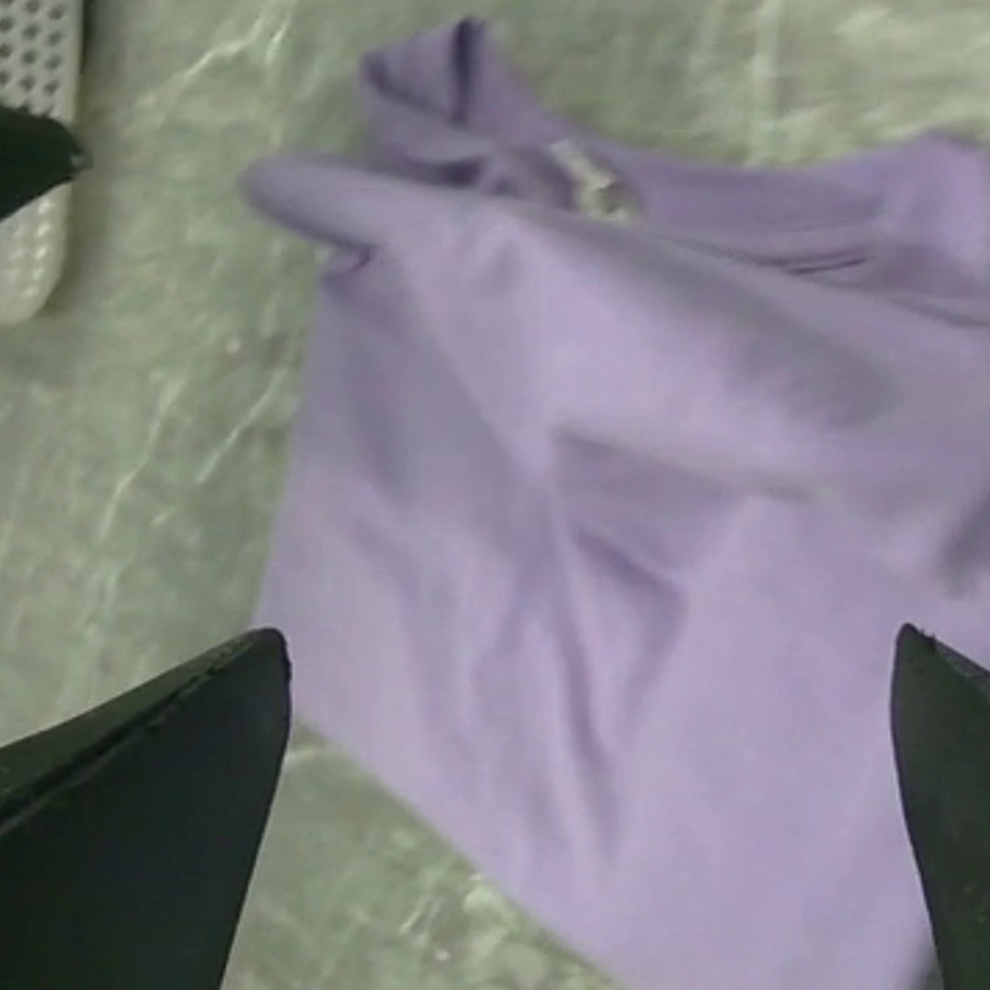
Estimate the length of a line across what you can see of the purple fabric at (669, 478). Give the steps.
Physical size: about 23.3 cm
Opposite edges: (442, 832), (880, 150)
Apparent size = sqrt((880 - 442)^2 + (832 - 150)^2) = 811 px
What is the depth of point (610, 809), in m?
0.298
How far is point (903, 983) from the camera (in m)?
0.239
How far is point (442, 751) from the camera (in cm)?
33.8
